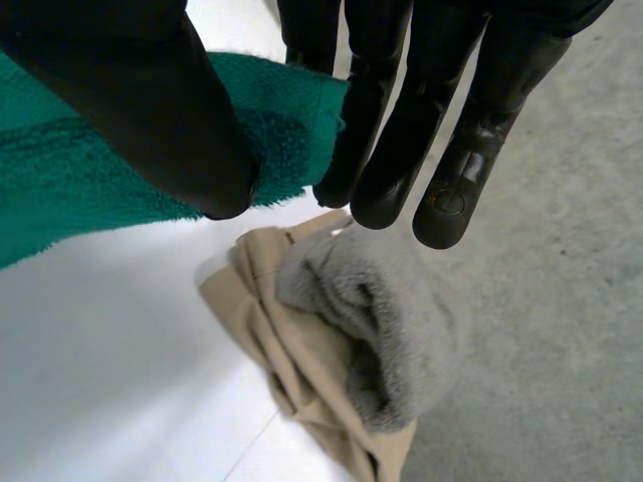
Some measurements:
- How far are point (580, 269) and point (98, 332) from each other in cm? Return JSON.
- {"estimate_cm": 64.6}
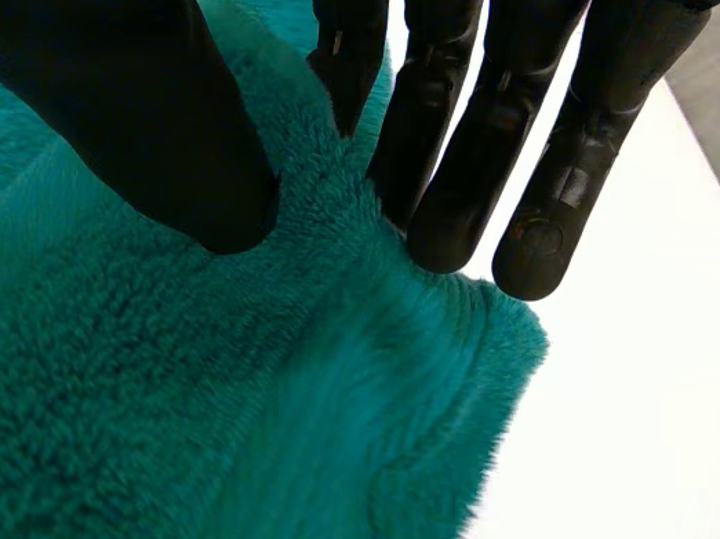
- How far are point (716, 364) and point (704, 397) from each other in cm? Return JSON.
- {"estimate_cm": 4.5}
